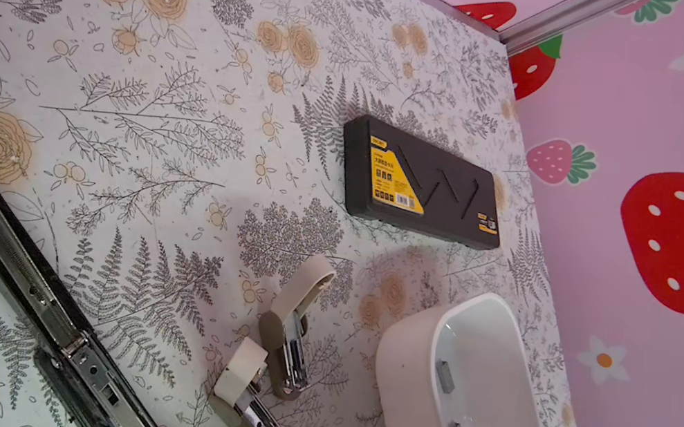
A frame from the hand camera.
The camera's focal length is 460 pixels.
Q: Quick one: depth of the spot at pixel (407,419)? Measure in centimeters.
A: The spot at pixel (407,419) lies at roughly 40.8 cm from the camera.
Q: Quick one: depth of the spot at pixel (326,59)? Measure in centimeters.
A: The spot at pixel (326,59) lies at roughly 46.5 cm from the camera.
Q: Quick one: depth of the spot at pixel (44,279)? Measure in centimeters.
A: The spot at pixel (44,279) lies at roughly 21.1 cm from the camera.
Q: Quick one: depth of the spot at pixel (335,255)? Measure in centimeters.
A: The spot at pixel (335,255) lies at roughly 42.5 cm from the camera.
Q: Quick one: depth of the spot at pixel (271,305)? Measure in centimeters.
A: The spot at pixel (271,305) lies at roughly 35.8 cm from the camera.
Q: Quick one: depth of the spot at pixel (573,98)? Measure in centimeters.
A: The spot at pixel (573,98) lies at roughly 82.6 cm from the camera.
